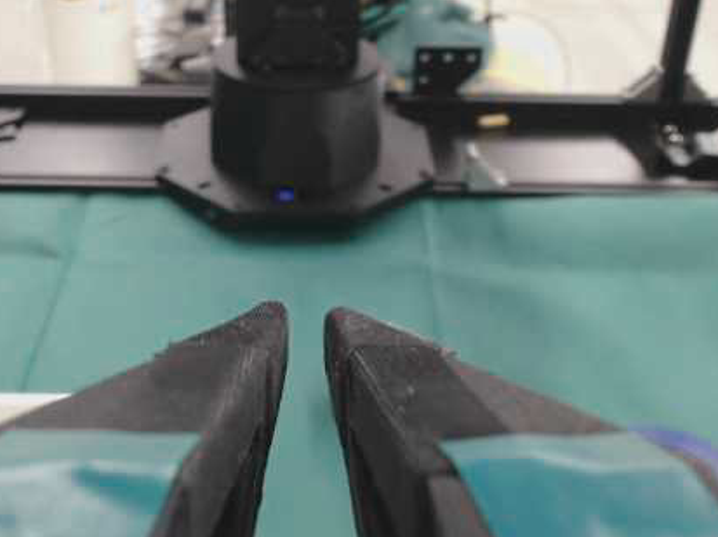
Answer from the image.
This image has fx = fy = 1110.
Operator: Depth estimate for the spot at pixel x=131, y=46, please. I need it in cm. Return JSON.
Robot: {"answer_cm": 248.4}
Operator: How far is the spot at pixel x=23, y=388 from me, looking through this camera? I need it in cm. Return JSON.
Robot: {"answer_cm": 60.8}
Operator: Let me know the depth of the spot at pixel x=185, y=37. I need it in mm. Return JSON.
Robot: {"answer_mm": 2630}
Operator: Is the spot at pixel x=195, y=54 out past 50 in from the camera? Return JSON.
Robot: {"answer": true}
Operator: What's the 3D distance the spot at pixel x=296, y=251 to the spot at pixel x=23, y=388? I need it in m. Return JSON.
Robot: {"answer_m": 0.225}
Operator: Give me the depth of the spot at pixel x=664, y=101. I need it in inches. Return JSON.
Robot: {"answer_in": 37.5}
